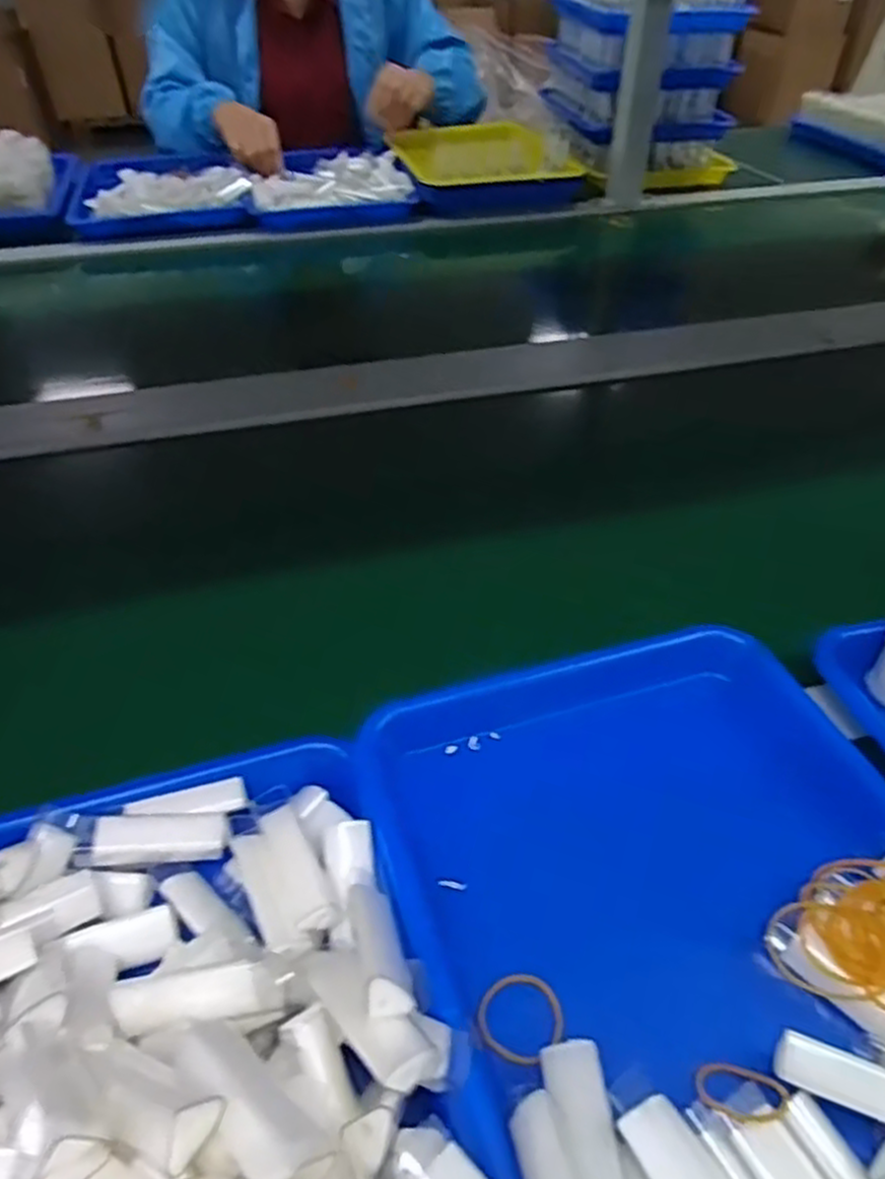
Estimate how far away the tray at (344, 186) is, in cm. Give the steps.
Endpoints: (251, 195), (415, 185)
True span ≈ 25.5 cm
Apparent span = √((415 - 251)² + (195 - 185)²) = 164 px
Focal length ≈ 750 px
Distance = focal length × true span / apparent span = 750 × 25.5 / 164 = 116.6 cm
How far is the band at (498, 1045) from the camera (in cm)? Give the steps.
Endpoints: (519, 973), (519, 1067)
True span ≈ 3.9 cm
Apparent span = 1067 - 973 = 94 px
Distance = focal length × true span / apparent span = 750 × 3.9 / 94 = 31.1 cm
